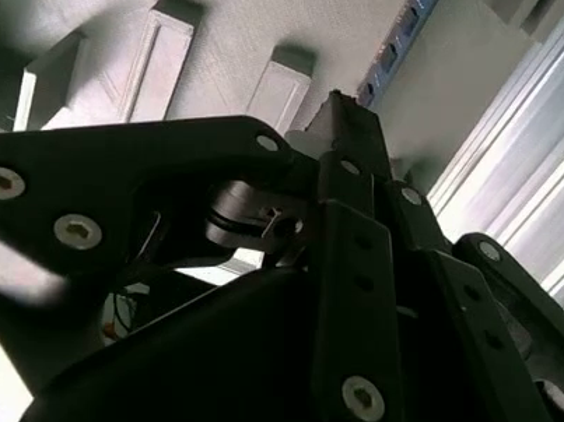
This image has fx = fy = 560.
<question>please estimate depth for the point at (220, 85)
[mm]</question>
<answer>223 millimeters.</answer>
<question>please estimate depth for the point at (263, 316)
[mm]</question>
<answer>83 millimeters.</answer>
<question>please estimate depth for the point at (37, 210)
[mm]</question>
<answer>77 millimeters.</answer>
<question>please estimate depth for the point at (14, 220)
[mm]</question>
<answer>74 millimeters.</answer>
<question>please estimate depth for the point at (275, 176)
[mm]</question>
<answer>117 millimeters.</answer>
<question>please estimate depth for the point at (456, 281)
[mm]</question>
<answer>99 millimeters.</answer>
<question>the depth at the point at (30, 123)? [mm]</question>
<answer>199 millimeters.</answer>
<question>Between the point at (220, 85) and the point at (30, 123), what's the distance? [mm]</question>
<answer>72 millimeters.</answer>
